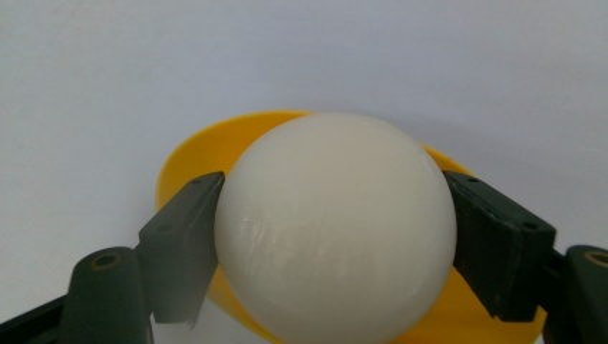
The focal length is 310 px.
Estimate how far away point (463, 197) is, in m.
0.083
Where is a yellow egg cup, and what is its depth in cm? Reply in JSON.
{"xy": [456, 321], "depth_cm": 9.0}
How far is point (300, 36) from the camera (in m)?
0.200
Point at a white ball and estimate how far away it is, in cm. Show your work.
Location: (336, 218)
Edges: (215, 228), (455, 228)
Size in the image = 455 − 215 = 240 px
Actual size ≈ 6.2 cm
Depth = focal length × actual size / size in the image = 310 × 6.2 / 240 = 8.0 cm
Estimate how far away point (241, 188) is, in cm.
8.1
